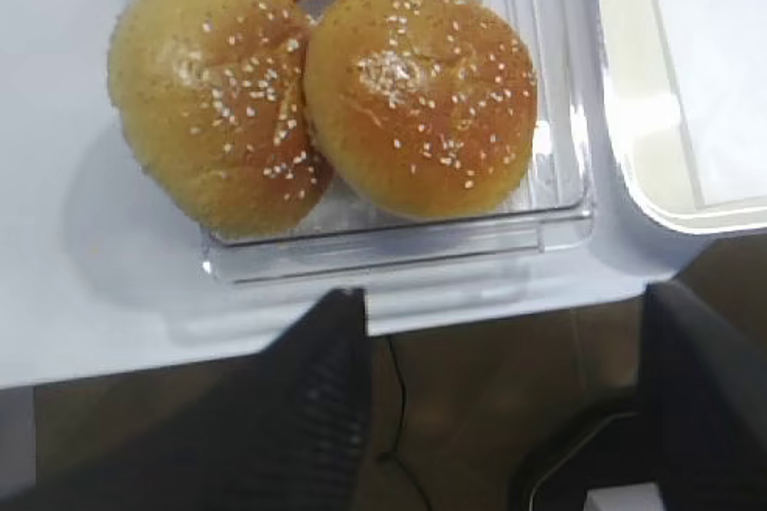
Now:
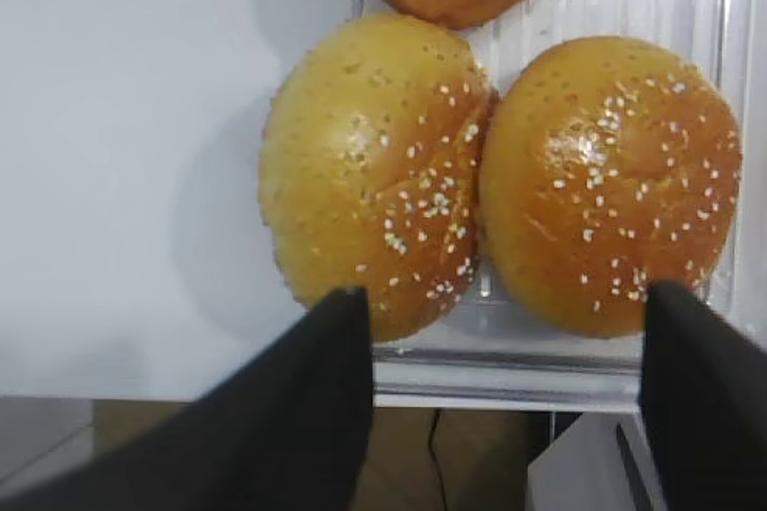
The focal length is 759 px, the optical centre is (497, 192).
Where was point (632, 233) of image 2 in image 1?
[432, 104]
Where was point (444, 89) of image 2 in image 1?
[262, 6]
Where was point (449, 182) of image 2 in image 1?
[273, 74]
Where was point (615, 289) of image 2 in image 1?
[427, 153]
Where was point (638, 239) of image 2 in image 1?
[440, 111]
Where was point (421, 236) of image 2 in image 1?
[249, 111]
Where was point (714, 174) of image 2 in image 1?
[501, 67]
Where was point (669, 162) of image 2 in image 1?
[457, 50]
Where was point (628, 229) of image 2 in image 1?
[427, 99]
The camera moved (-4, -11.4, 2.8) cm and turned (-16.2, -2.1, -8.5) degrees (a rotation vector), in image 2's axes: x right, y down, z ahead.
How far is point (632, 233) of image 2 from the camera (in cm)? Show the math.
In image 1: (432, 104)
Lens distortion: small
With the camera's turn undone = (432, 104) rotated by (16.2, 2.1, 8.5) degrees = (488, -134)
Disparity in y = -134 − 233 = -367 px
Pixels from centre = -134 − 192 = -326 px
Depth = (focal length × move down − pixels from centre × move ahead) / disparity = (759 × (-11.4) − (-326) × 2.8) / (-367) = (-8652.6 − (-912.8)) / (-367) = -7739.8 / (-367) = 21.1 cm
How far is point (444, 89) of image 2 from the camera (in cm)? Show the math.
In image 1: (262, 6)
Lens distortion: small
With the camera's turn undone = (262, 6) rotated by (16.2, 2.1, 8.5) degrees = (315, -278)
Disparity in y = -278 − 89 = -367 px
Pixels from centre = -278 − 192 = -470 px
Depth = (focal length × move down − pixels from centre × move ahead) / disparity = (759 × (-11.4) − (-470) × 2.8) / (-367) = (-8652.6 − (-1316)) / (-367) = -7336.6 / (-367) = 20.0 cm
